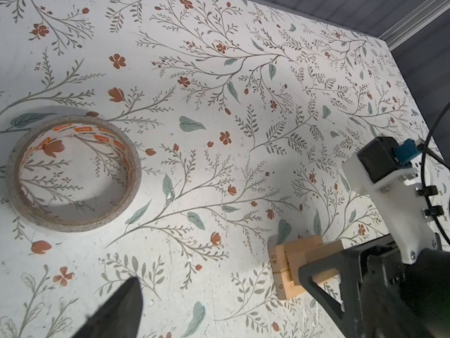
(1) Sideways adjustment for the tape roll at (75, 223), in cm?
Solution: 12.7 centimeters to the left
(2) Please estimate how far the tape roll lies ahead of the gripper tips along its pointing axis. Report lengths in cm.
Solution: roughly 9.6 centimeters
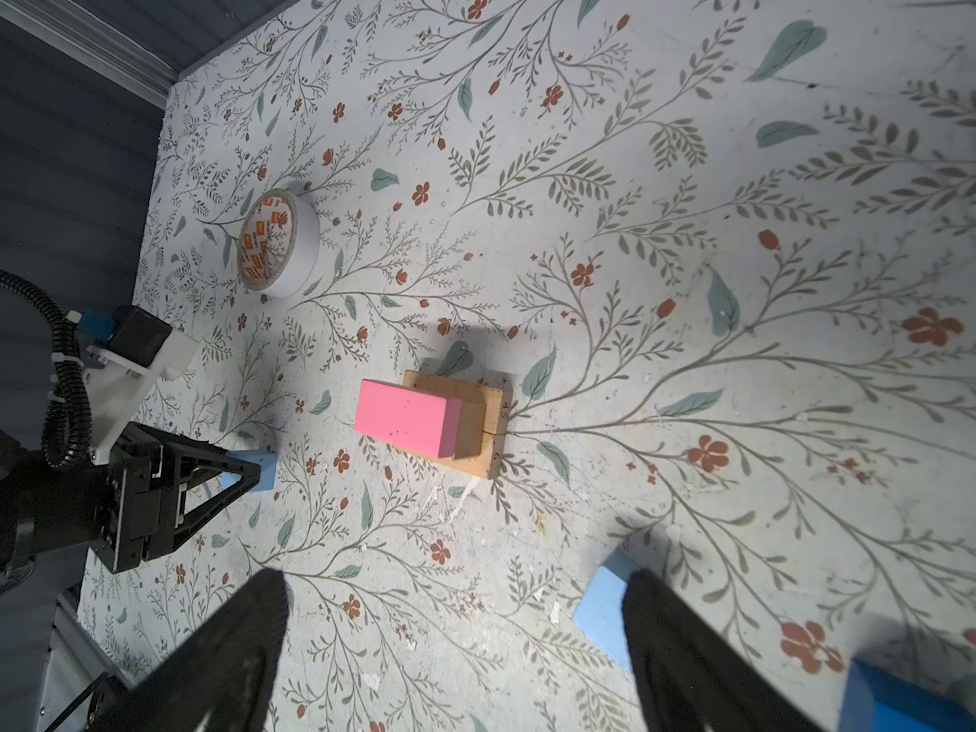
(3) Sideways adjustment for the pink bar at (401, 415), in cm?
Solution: 2.7 centimeters to the left
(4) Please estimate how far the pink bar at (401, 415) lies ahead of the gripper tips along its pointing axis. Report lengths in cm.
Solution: roughly 12.0 centimeters
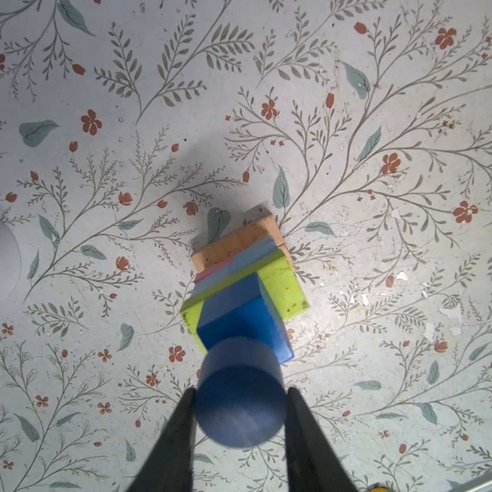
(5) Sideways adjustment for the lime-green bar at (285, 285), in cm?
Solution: 2.4 centimeters to the right
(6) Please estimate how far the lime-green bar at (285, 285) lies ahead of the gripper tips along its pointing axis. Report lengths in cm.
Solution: roughly 5.4 centimeters
